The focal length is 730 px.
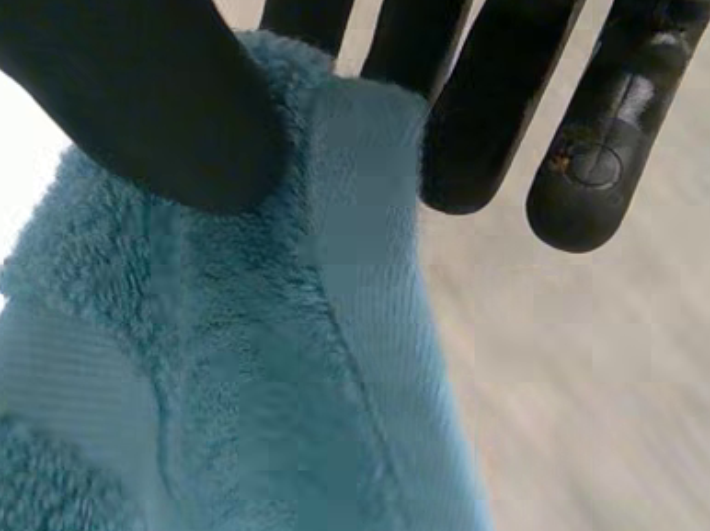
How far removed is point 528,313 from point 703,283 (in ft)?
0.40

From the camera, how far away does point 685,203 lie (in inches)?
20.00

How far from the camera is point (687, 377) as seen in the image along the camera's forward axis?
1.644ft

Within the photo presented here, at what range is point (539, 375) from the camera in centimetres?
53.3

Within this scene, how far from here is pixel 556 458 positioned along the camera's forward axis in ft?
1.73

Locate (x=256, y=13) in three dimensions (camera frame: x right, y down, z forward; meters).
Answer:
(-0.087, -0.223, 0.631)

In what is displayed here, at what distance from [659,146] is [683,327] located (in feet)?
0.43

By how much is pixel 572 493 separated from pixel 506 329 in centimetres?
12.3

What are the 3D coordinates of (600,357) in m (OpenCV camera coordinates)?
(0.175, 0.065, 0.520)

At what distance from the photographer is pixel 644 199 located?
51.7 centimetres

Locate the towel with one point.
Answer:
[265,403]

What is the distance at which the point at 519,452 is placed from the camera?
53.4 cm

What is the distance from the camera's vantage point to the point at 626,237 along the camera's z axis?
20.44 inches

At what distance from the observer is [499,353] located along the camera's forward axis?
543mm

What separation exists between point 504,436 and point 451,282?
12.0 centimetres
